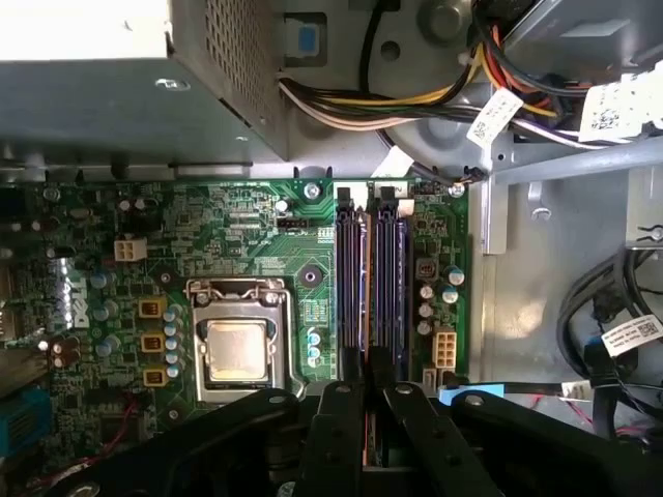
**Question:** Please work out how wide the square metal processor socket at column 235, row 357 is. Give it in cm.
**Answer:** 3.1

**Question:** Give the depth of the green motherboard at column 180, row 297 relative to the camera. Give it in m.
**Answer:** 0.211

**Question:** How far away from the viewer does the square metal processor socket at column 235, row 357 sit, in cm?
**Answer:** 21.1

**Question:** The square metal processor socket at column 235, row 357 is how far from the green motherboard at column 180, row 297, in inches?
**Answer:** 1.7

